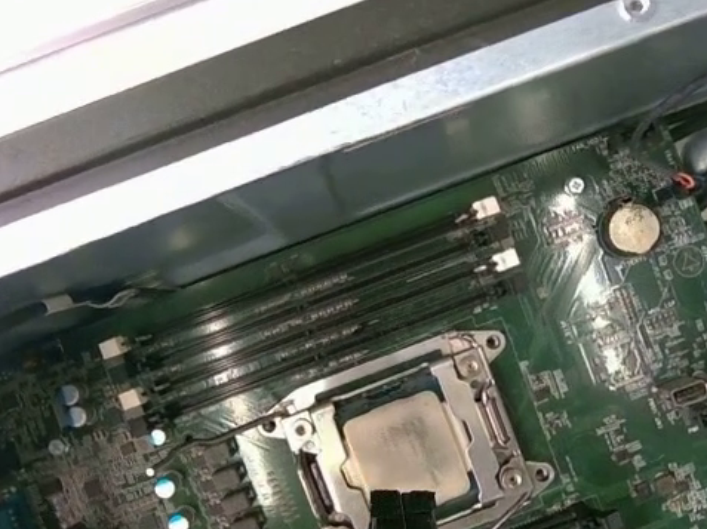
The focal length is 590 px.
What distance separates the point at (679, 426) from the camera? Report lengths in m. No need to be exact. 0.23 m
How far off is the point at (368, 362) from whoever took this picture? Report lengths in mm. 229 mm
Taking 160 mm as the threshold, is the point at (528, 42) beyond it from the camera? no
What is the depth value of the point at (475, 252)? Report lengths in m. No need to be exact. 0.23 m
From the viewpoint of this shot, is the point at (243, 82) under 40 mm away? no
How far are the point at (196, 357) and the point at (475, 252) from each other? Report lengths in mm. 116 mm
